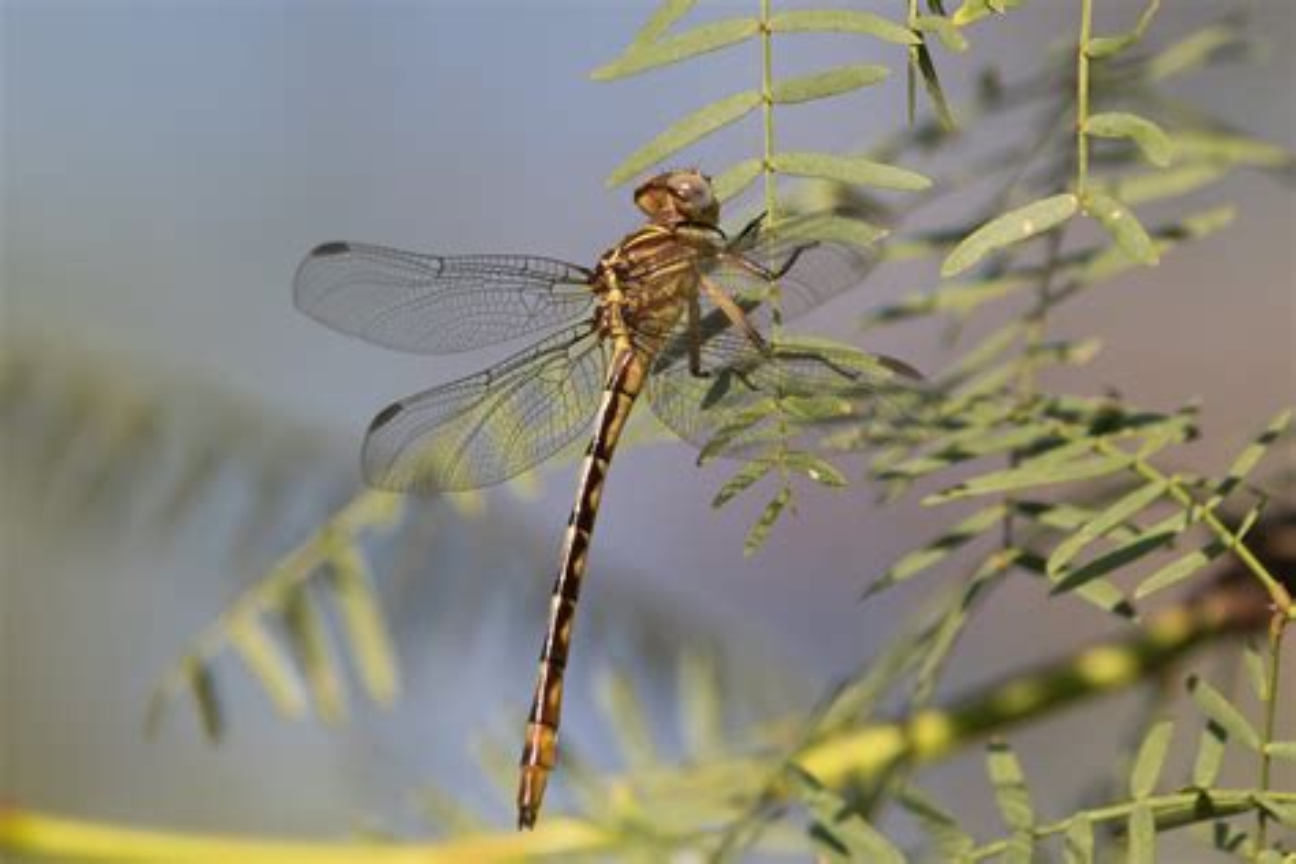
Say the depth of the green leaflet at pixel [1032, 477].
Approximately 23.8 centimeters
Report the point-to-point distance between the spot at pixel [1045, 447] and the dragonfly at pixel [578, 367].
Approximately 6.7 centimeters
In terms of distance from the camera, does the spot at pixel [1045, 447] exceed the dragonfly?
No
depth from camera for the spot at pixel [433, 318]
Approximately 32.3 centimeters
How much distance separates the camera from the spot at pixel [99, 406]?
Approximately 38.6 centimeters
How far is it from the green leaflet at pixel [1032, 477] over to the spot at pixel [1198, 613]?
Approximately 5.9 centimeters
